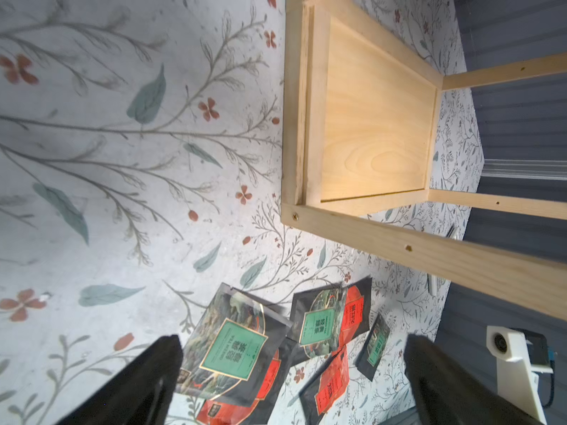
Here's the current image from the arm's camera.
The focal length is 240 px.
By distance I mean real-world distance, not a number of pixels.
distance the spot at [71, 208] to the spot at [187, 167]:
6.3 cm
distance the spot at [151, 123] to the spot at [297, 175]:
10.8 cm
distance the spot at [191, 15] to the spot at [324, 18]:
10.1 cm
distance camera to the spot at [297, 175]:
20.1 cm
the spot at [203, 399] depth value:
19.8 cm
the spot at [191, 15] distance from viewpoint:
14.8 cm
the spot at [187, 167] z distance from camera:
16.1 cm
